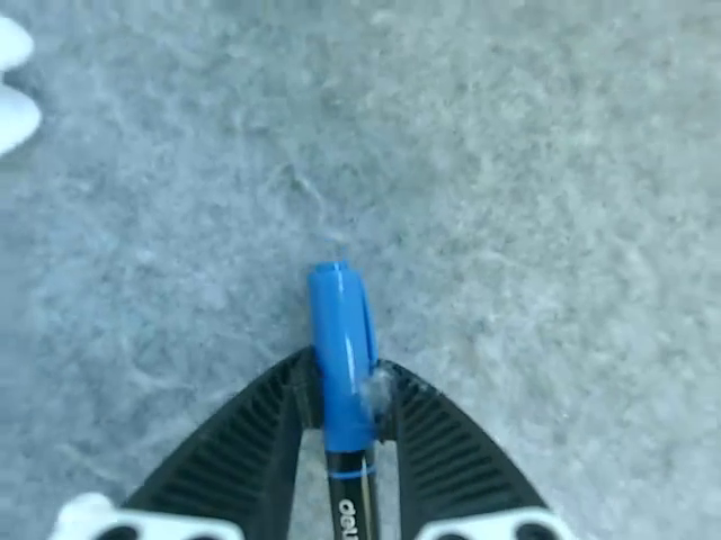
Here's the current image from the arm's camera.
Q1. What's the range from the camera to the blue pen at [341, 326]? (in mm) No need to be exact.
A1. Roughly 114 mm

Q2. What's the range from the camera to the surface at [15, 388]? (in mm) No need to be exact.
A2. Roughly 121 mm

Q3. What's the range from the camera to the surface at [28, 289]? (in mm) No need to be exact.
A3. Roughly 121 mm

Q4. What's the range from the camera to the surface at [337, 466]? (in mm) No need to be exact.
A4. Roughly 114 mm

Q5. What's the range from the camera to the surface at [514, 113]? (in mm) No need to be exact.
A5. Roughly 137 mm

